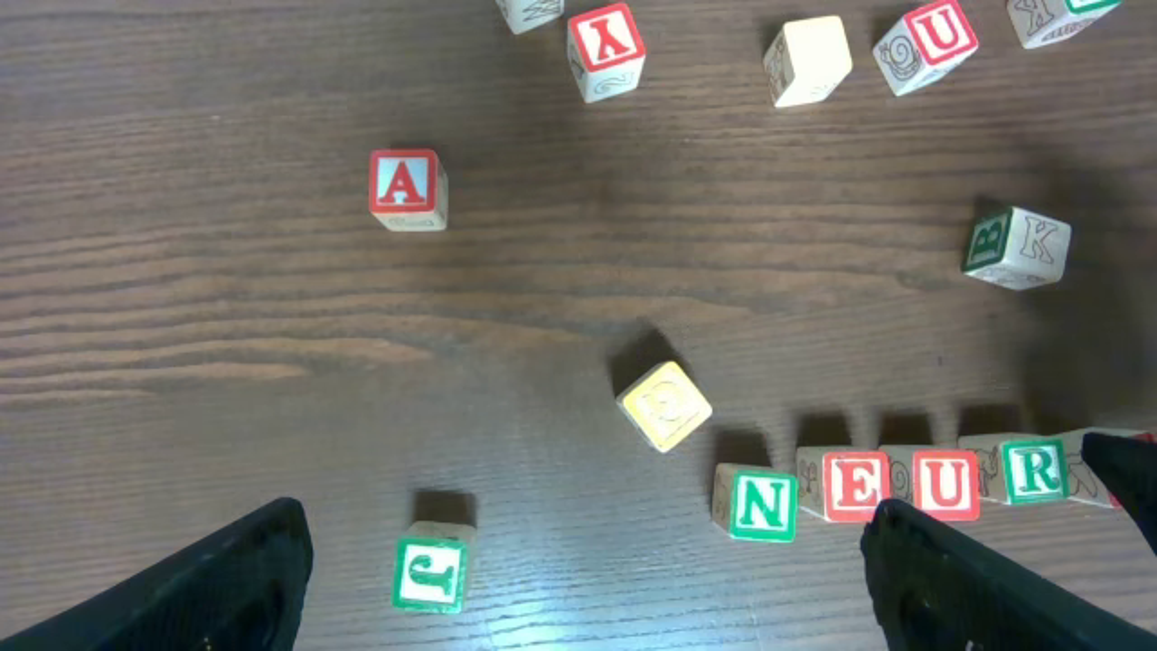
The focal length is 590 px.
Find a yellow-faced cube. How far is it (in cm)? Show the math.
Location: (664, 405)
Edges: (643, 378), (688, 435)
Apparent size = sqrt((688 - 643)^2 + (435 - 378)^2) = 73 px
True size ≈ 3.2 cm
Distance = focal length * true size / apparent size = 590 * 3.2 / 73 = 25.9 cm
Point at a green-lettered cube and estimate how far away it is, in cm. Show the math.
Location: (752, 496)
Edges: (712, 499), (796, 508)
Apparent size = sqrt((796 - 712)^2 + (508 - 499)^2) = 84 px
True size ≈ 3.7 cm
Distance = focal length * true size / apparent size = 590 * 3.7 / 84 = 26.0 cm
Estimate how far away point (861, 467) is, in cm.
26.3
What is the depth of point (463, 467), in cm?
28.2
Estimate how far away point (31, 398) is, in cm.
27.5
